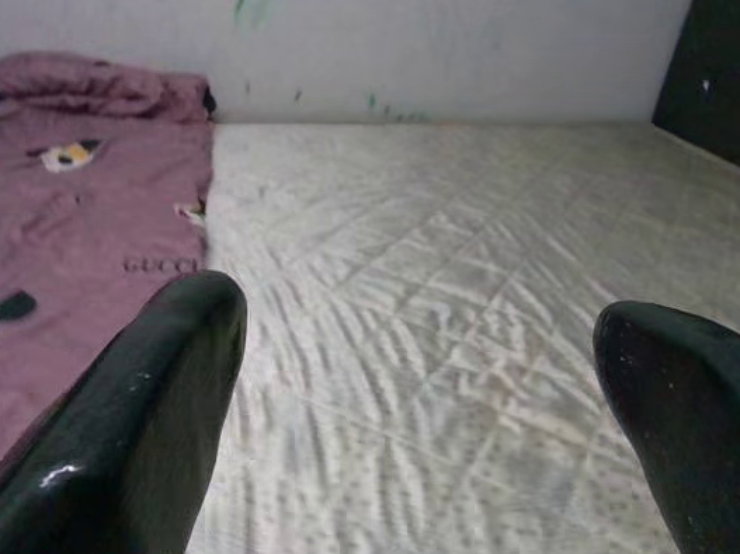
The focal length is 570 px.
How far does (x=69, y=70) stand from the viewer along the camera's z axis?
1153mm

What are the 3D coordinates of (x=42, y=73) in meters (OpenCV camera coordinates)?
(-0.643, -0.401, 1.141)

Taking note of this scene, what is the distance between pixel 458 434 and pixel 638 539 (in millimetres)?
187

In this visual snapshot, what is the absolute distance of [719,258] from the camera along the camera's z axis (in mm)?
971

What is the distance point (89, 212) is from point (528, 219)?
72.8 cm

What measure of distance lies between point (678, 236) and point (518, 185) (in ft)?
1.04

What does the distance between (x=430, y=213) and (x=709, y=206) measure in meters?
0.63

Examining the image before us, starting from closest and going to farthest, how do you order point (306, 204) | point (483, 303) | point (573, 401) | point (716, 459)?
1. point (716, 459)
2. point (573, 401)
3. point (483, 303)
4. point (306, 204)

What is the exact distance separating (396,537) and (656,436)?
1.480 ft

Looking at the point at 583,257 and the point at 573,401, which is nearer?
the point at 573,401

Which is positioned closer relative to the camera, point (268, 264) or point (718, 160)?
point (268, 264)

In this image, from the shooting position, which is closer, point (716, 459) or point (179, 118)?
point (716, 459)

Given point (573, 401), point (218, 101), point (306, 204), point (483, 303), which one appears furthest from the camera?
point (218, 101)

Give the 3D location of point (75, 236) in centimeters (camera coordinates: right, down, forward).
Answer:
(-41.7, -5.8, 81.9)

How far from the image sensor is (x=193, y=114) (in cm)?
119.2

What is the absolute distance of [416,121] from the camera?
1.47 m

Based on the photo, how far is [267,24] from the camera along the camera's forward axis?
1.27m

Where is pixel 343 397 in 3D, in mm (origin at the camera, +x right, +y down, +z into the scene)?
(-29, 131, 622)

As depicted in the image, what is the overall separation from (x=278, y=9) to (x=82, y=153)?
1.746 ft

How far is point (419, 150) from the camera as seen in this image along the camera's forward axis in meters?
1.28

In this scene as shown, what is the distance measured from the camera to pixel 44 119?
113.0 centimetres

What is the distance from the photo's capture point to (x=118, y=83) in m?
1.17

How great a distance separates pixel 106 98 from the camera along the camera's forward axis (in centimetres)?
117.5
